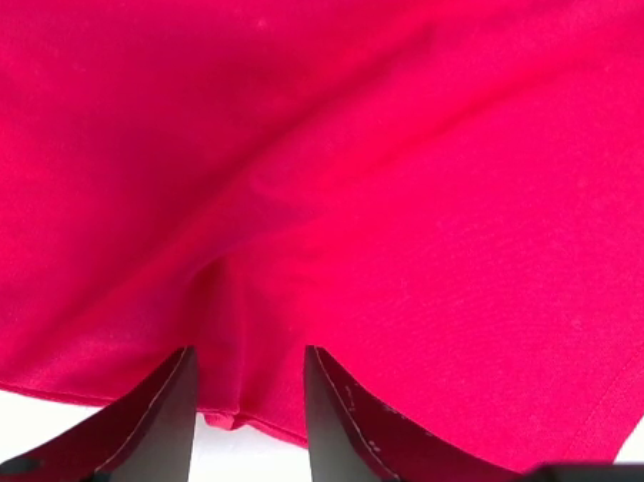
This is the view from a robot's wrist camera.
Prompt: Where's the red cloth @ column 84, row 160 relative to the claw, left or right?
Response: The answer is left.

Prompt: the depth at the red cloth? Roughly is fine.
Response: The depth is 16 centimeters.

